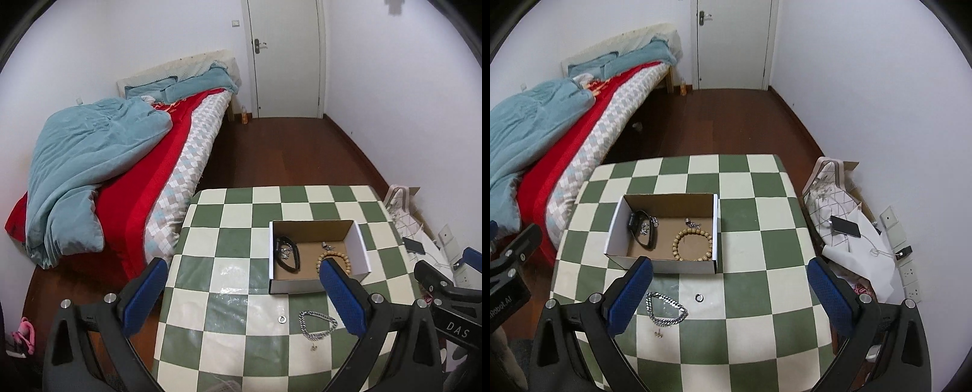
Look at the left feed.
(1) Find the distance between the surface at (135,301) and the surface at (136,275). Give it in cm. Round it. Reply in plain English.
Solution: The real-world distance between the surface at (135,301) and the surface at (136,275) is approximately 46 cm.
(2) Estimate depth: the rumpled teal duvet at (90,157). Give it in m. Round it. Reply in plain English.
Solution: Along the camera's viewing axis, the rumpled teal duvet at (90,157) is 0.46 m out.
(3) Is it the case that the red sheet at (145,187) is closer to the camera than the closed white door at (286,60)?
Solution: yes
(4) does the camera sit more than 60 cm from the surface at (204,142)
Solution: yes
